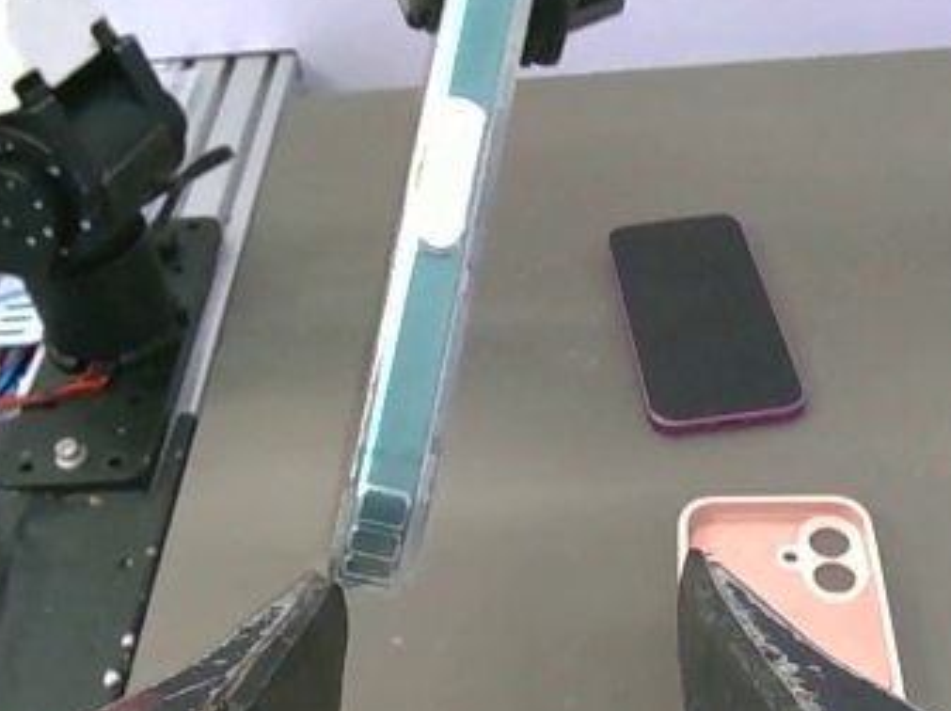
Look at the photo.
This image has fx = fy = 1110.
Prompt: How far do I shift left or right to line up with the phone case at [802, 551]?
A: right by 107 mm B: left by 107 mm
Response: A

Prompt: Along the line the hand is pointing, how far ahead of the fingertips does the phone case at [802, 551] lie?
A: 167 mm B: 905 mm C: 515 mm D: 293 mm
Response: A

